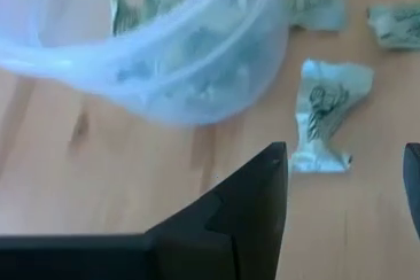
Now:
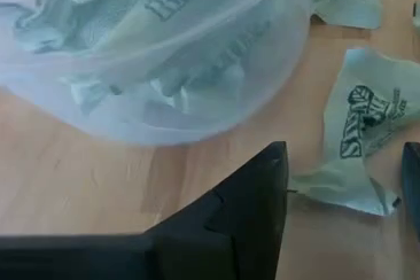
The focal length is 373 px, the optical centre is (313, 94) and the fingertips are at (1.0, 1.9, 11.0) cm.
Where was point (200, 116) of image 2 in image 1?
[222, 102]
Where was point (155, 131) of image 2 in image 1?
[194, 116]
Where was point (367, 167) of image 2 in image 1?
[327, 143]
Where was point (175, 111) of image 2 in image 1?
[205, 101]
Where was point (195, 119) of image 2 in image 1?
[219, 105]
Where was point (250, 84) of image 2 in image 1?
[253, 78]
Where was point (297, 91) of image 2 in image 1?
[284, 80]
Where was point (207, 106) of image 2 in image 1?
[225, 95]
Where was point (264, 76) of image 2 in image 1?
[262, 72]
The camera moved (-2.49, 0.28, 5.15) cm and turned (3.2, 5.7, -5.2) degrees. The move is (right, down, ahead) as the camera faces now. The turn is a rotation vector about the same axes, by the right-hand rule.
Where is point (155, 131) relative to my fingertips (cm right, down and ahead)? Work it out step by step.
Match in image 1: (194, 116)
Lens distortion: small
With the camera's turn undone = (194, 116) rotated by (-3.2, -5.7, 5.2) degrees = (149, 125)
Parallax in x = 149 − 155 = -6 px, too small to triangulate
Depth by eye ≈ 10.9 cm
Right of the camera = (x − centre x) × depth ÷ focal length = (155 − 313) × 10.9 ÷ 373 = -4.6 cm
Down from the camera = (y − centre y) × depth ÷ focal length = (131 − 94) × 10.9 ÷ 373 = 1.1 cm
Offset = (right, down, depth) − fingertips = (-4.6, 1.1, 10.9) − (1.0, 1.9, 11.0) = (-5.6, -0.8, -0.1) cm
Is that point where the fingertips would close? no
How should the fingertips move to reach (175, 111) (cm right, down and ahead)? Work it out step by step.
Match in image 1: (205, 101)
Lens distortion: small
With the camera's turn undone = (205, 101) rotated by (-3.2, -5.7, 5.2) degrees = (162, 111)
Parallax in x = 162 − 175 = -13 px
Pixels from centre = 162 − 313 = -151 px
Depth = (focal length × move right − pixels from centre × move ahead) ÷ parallax = (373 × (-2.49) − (-151) × 5.15) ÷ (-13) = (-928.77 − (-777.65)) ÷ (-13) = -151.12 ÷ (-13) = 11.6 cm
Right of the camera = (x − centre x) × depth ÷ focal length = (175 − 313) × 11.6 ÷ 373 = -4.3 cm
Down from the camera = (y − centre y) × depth ÷ focal length = (111 − 94) × 11.6 ÷ 373 = 0.5 cm
Offset = (right, down, depth) − fingertips = (-4.3, 0.5, 11.6) − (1.0, 1.9, 11.0) = (-5.3, -1.4, 0.6) cm
Is that point where the fingertips would close? no
